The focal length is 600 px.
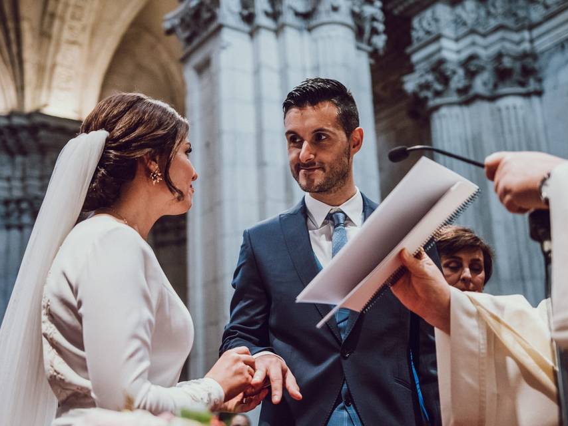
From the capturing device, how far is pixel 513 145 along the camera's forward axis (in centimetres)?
764

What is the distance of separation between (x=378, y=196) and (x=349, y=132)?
2.99 m

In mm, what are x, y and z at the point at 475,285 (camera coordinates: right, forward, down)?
(941, 2969, 354)

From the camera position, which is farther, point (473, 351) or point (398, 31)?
point (398, 31)

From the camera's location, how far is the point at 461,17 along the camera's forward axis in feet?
26.7

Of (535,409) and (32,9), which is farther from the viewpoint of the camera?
(32,9)

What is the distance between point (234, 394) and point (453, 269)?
1524mm

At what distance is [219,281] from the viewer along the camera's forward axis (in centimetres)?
491

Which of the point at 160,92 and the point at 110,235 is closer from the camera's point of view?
the point at 110,235

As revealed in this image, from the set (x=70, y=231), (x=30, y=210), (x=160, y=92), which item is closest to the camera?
(x=70, y=231)

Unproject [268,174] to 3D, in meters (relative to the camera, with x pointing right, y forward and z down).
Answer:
(-0.13, 5.05, -0.33)

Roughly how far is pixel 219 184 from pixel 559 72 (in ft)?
16.2

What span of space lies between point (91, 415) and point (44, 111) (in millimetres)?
12098

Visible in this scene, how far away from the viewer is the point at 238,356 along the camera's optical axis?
190cm

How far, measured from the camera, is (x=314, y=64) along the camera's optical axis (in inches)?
214

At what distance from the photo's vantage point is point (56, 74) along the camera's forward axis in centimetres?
1232

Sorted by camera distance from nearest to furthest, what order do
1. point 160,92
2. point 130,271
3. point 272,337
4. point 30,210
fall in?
point 130,271 < point 272,337 < point 30,210 < point 160,92

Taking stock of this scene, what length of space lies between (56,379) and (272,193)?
3524mm

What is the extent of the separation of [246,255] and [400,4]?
724 centimetres

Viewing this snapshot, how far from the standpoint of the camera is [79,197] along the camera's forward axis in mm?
1867

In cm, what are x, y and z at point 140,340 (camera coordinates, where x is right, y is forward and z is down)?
(-36, 149, 32)

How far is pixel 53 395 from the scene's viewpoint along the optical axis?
1854mm

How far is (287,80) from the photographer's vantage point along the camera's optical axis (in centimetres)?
534
